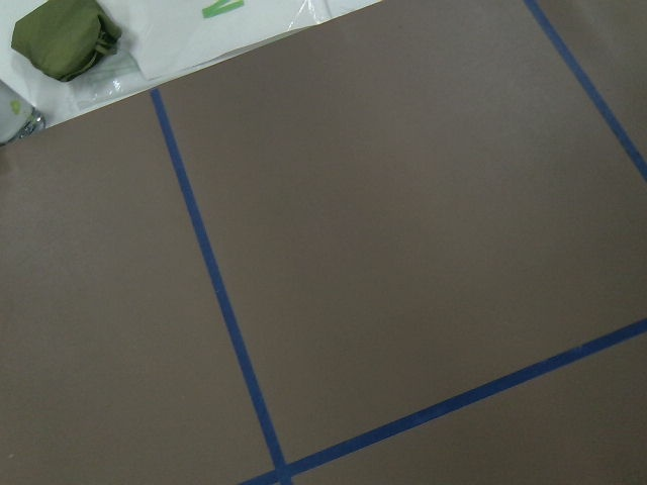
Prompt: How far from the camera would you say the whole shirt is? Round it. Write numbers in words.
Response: Can't see any whole shirt.

Prompt: Point to a green pouch.
Response: 63,35

Prompt: which is nearer, the point at 116,192 or the point at 296,453
Response: The point at 296,453.

Prompt: What depth does the camera see the point at 202,189 at? Round it. Write numbers in words.
Response: Forty-five centimetres.

